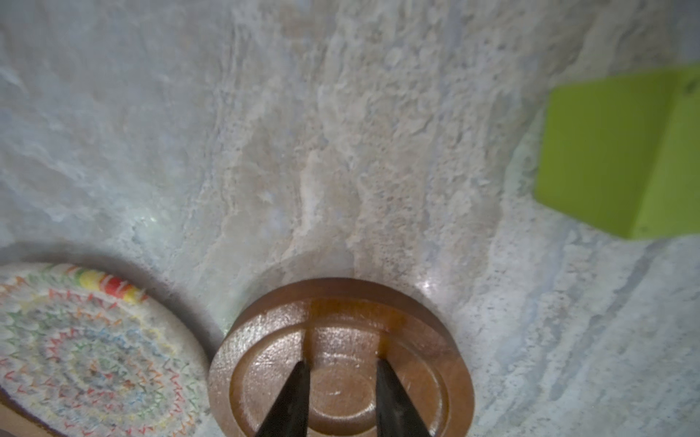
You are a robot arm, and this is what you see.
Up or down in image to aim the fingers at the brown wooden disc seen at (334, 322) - up
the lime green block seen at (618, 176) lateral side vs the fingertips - right
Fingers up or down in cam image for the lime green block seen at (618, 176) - up
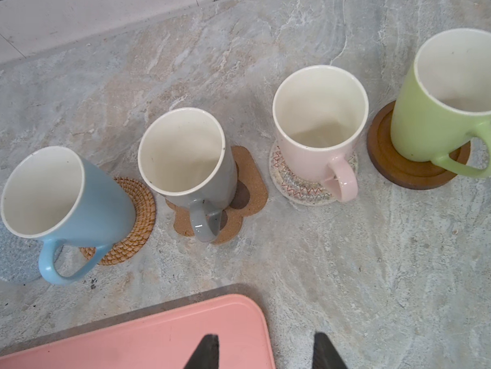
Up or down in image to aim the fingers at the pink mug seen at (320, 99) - up
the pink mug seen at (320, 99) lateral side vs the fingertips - right
